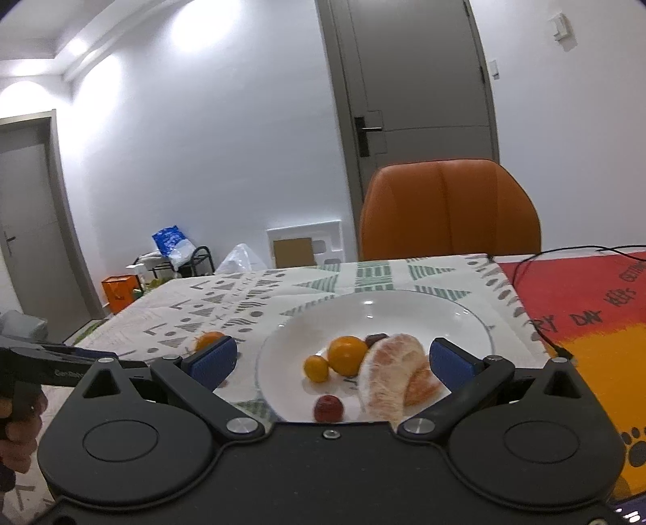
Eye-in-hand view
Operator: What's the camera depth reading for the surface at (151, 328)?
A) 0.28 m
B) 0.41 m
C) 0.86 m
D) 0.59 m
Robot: B
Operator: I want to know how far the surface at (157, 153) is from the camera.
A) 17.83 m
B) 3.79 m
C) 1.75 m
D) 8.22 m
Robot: C
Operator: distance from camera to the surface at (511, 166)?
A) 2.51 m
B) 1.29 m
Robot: B
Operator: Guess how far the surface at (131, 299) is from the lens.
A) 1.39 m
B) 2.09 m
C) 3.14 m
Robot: B
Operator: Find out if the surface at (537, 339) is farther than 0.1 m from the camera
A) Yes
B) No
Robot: A
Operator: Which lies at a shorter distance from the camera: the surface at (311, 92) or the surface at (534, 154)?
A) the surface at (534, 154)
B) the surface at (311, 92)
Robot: A
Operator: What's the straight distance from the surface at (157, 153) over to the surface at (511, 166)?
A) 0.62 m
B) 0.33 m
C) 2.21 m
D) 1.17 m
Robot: C
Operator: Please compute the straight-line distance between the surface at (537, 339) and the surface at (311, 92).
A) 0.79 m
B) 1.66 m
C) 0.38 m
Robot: B
